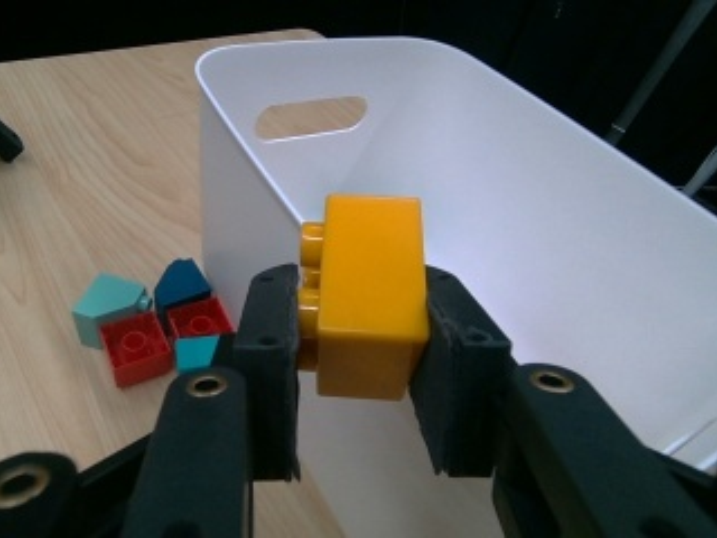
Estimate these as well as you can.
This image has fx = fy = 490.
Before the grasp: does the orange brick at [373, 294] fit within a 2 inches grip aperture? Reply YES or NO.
YES
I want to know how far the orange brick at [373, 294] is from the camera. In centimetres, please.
9
